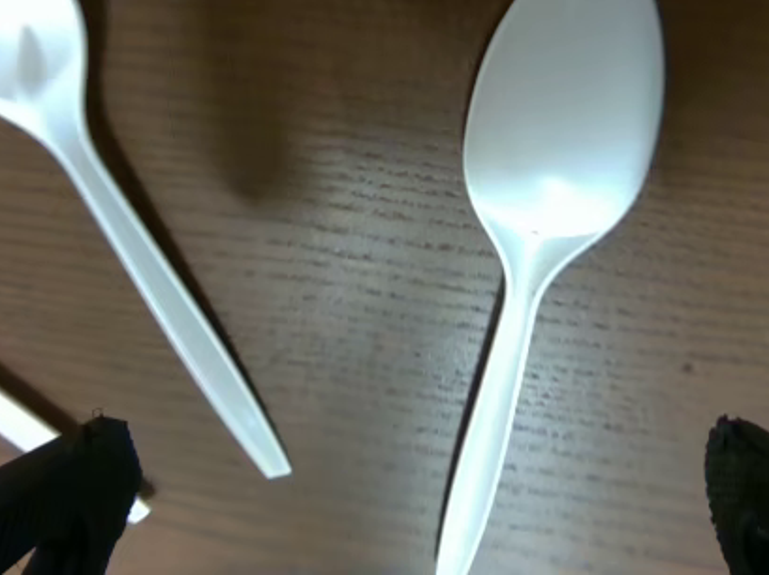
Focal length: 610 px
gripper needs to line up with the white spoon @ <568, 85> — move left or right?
Right
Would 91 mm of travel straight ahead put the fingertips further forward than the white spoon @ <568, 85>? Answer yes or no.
Yes
